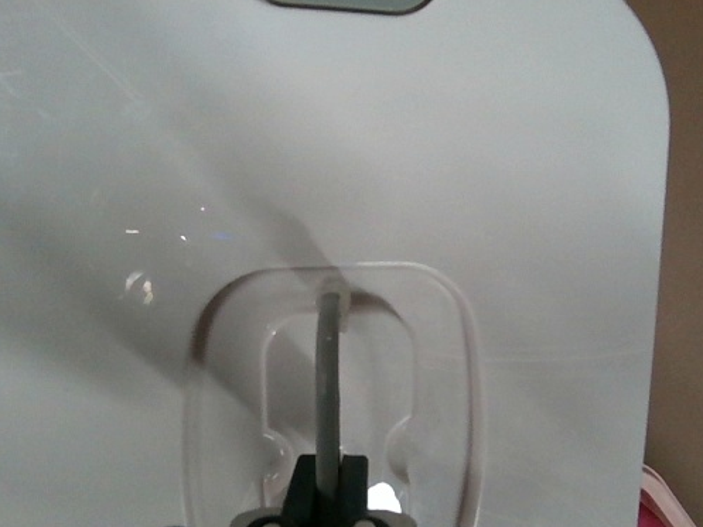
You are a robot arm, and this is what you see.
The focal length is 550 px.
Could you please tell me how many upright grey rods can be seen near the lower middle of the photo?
Just one

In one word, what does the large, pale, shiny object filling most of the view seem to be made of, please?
Plastic

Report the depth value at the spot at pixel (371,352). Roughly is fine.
Estimated at 0.20 meters.

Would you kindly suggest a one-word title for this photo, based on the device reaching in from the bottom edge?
Gripper

